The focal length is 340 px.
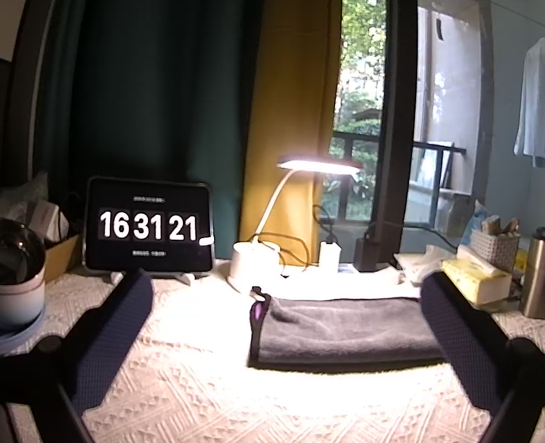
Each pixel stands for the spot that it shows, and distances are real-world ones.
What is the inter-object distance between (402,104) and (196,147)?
512 mm

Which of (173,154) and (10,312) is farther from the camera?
(173,154)

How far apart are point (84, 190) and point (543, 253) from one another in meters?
0.922

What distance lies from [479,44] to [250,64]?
2.405 meters

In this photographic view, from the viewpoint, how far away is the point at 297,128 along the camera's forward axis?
2.061ft

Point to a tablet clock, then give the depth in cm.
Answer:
[148, 224], 60.9 cm

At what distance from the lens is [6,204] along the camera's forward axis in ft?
1.290

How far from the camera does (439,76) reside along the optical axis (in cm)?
247.0

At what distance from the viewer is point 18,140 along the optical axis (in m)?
0.519

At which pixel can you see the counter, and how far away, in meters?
(264, 424), 0.293 meters

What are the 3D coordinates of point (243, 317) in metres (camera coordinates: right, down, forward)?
(-0.046, 0.151, 0.511)

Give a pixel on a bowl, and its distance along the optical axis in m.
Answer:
(3, 274), 0.304 m

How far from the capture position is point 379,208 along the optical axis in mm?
845

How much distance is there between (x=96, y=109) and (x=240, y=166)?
0.334 meters

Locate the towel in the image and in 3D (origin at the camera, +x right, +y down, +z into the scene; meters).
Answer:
(341, 333), at (0.099, 0.168, 0.471)

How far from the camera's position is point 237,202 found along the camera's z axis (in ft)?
2.291

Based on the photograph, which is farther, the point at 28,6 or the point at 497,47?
the point at 497,47

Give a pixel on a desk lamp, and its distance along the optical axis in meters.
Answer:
(318, 166), 0.511 meters

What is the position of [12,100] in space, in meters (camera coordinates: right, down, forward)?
(-0.536, -0.224, 0.497)

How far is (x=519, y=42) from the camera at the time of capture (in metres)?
1.770

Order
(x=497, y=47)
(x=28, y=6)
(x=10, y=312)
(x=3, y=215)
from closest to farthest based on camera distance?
(x=10, y=312) → (x=3, y=215) → (x=28, y=6) → (x=497, y=47)

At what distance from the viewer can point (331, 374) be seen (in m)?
0.385
